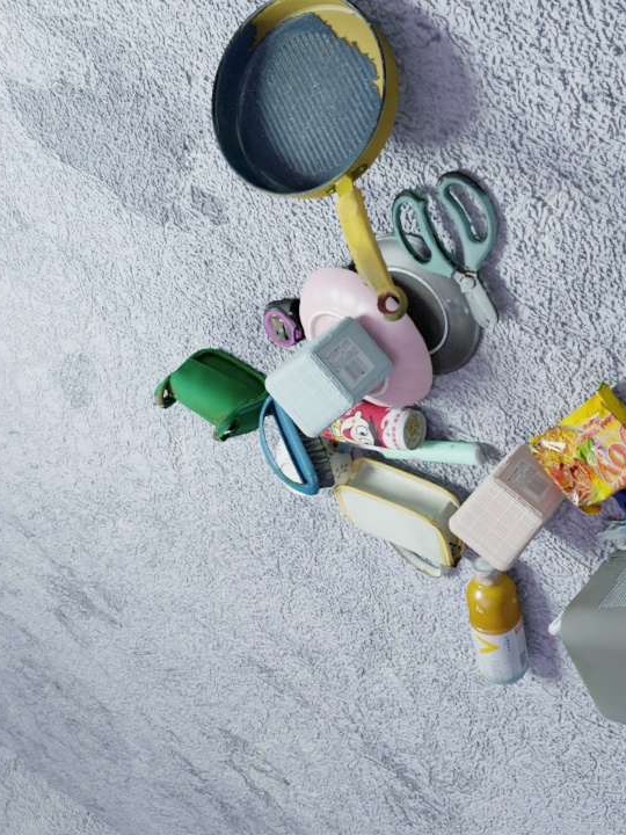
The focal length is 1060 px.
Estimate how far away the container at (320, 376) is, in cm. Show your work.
Edge pixels: (285, 411), (372, 339)
Physical size ~ 12.5 cm
Apparent size = sqrt((372 - 285)**2 + (411 - 339)**2) = 113 px
Depth = focal length * physical size / apparent size = 1060 * 12.5 / 113 = 117.3 cm
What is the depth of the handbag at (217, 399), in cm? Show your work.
Edge pixels: (167, 376), (257, 428)
Physical size ~ 13.7 cm
Apparent size = sqrt((257 - 167)**2 + (428 - 376)**2) = 104 px
Depth = focal length * physical size / apparent size = 1060 * 13.7 / 104 = 139.6 cm
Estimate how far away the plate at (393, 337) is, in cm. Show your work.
Edge pixels: (308, 275), (425, 397)
Physical size ~ 19.4 cm
Apparent size = sqrt((425 - 308)**2 + (397 - 275)**2) = 169 px
Depth = focal length * physical size / apparent size = 1060 * 19.4 / 169 = 121.7 cm
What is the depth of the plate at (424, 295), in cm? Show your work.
Edge pixels: (389, 233), (450, 373)
Physical size ~ 17.0 cm
Apparent size = sqrt((450 - 389)**2 + (373 - 233)**2) = 153 px
Depth = focal length * physical size / apparent size = 1060 * 17.0 / 153 = 117.8 cm
